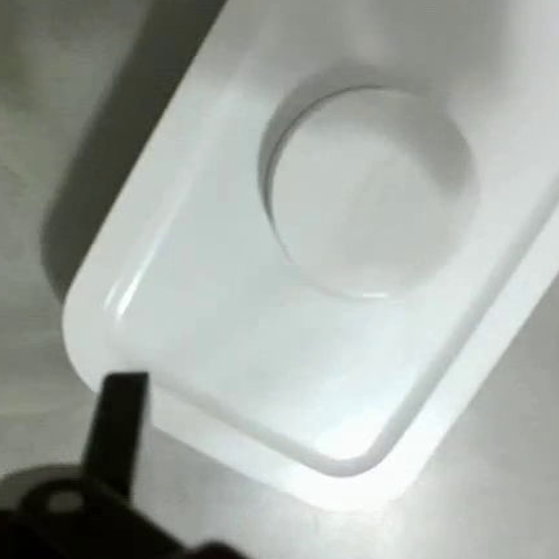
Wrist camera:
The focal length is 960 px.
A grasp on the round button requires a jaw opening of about six centimetres.
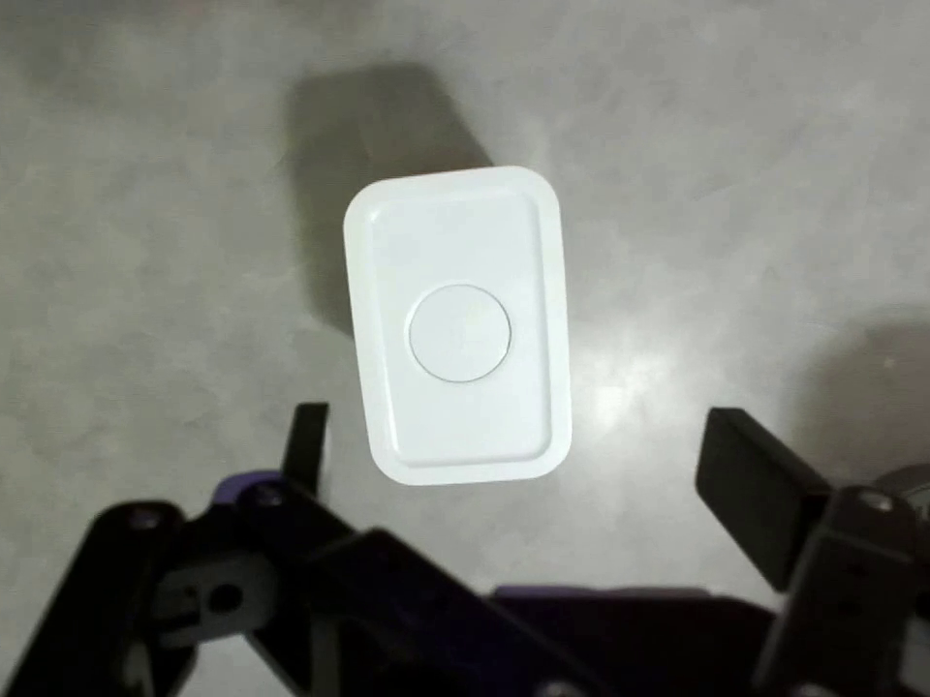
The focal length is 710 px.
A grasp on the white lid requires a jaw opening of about eleven centimetres.
